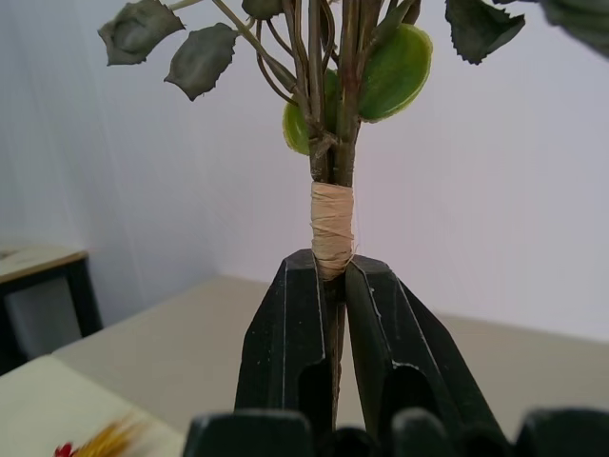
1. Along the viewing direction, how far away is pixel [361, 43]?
Somewhere near 3.4 in.
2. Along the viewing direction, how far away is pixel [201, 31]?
Somewhere near 3.9 in.
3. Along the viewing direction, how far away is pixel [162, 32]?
Somewhere near 4.2 in.
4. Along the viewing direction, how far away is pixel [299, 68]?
Somewhere near 3.6 in.
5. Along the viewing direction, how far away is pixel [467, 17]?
Somewhere near 3.6 in.
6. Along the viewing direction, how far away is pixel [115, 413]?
Somewhere near 18.5 in.
